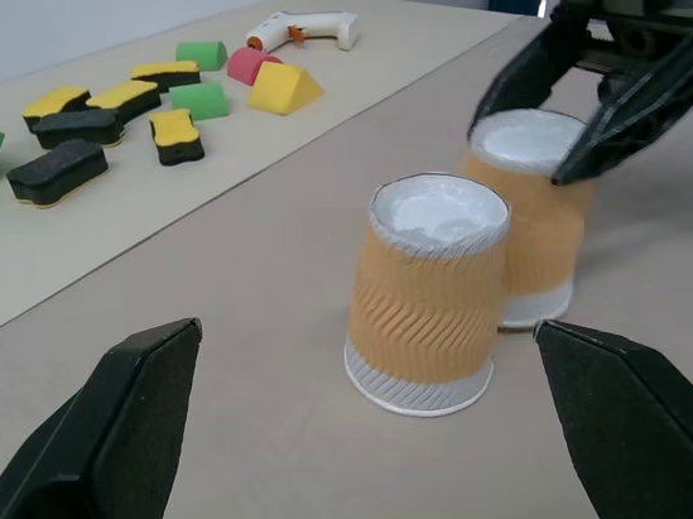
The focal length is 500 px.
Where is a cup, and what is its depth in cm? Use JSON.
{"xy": [431, 274], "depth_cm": 18.0}
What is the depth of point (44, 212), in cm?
35.1
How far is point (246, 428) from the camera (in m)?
0.219
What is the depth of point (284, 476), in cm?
20.2
